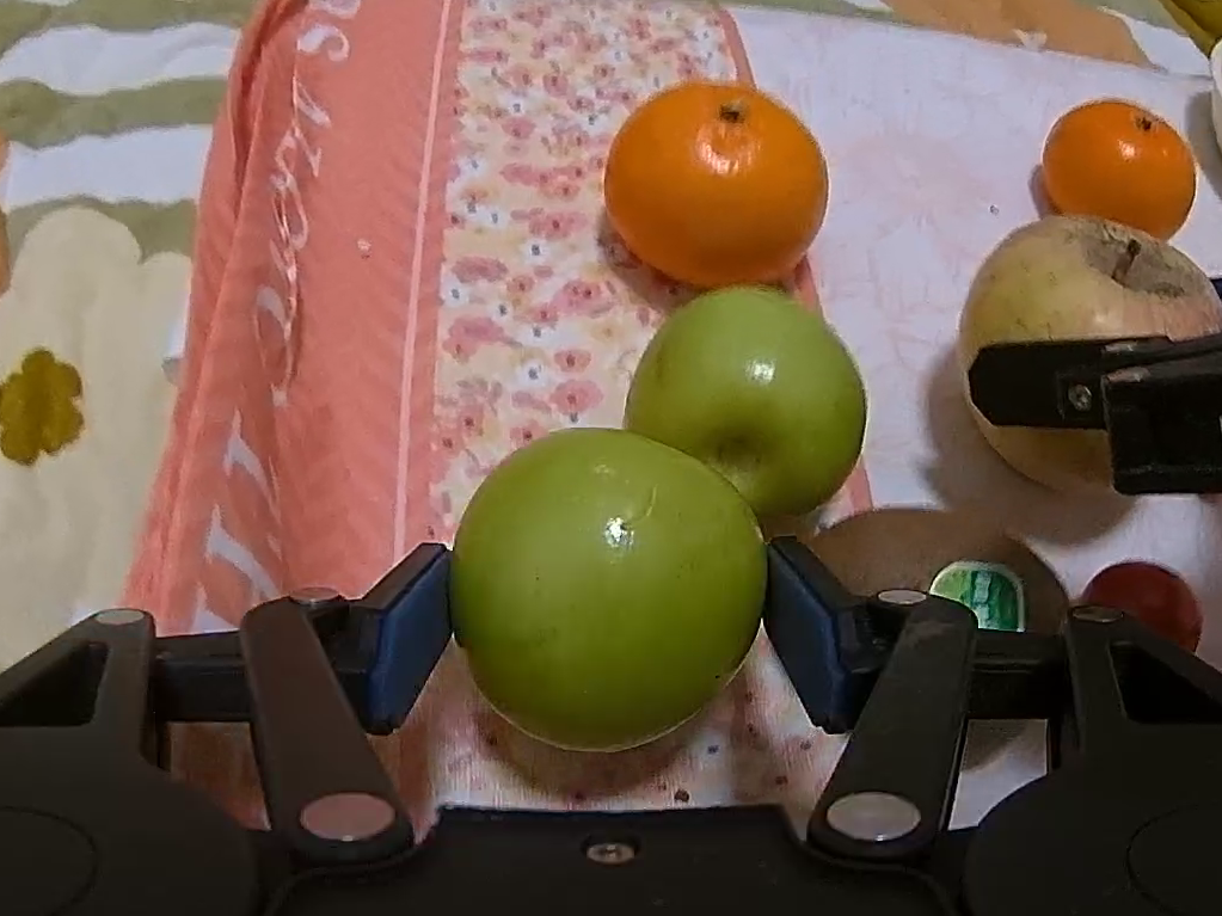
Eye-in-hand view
* **the apple @ (608, 566) aperture needed:** 49 mm
